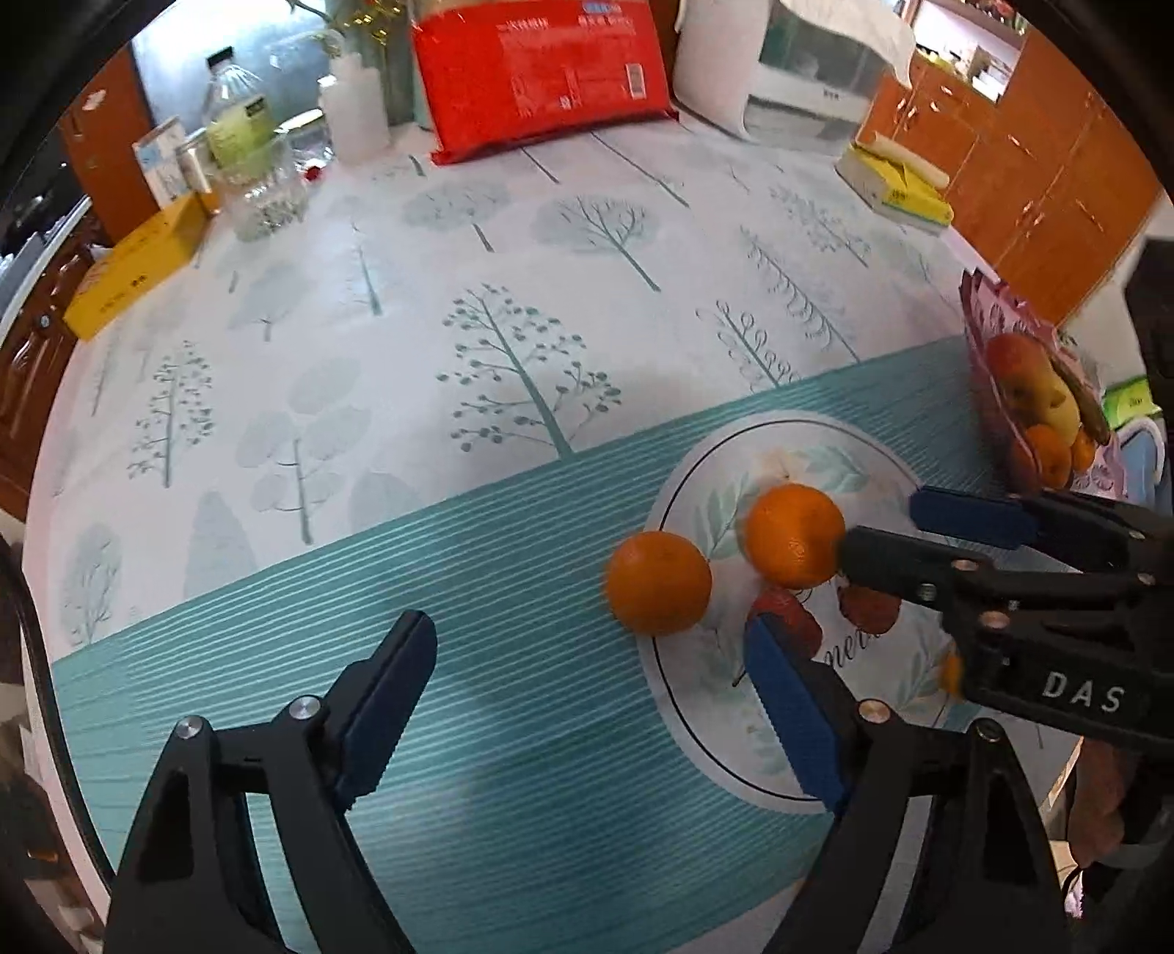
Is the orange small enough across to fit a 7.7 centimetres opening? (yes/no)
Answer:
yes
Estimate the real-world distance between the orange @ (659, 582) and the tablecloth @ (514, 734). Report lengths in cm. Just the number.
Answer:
8.1
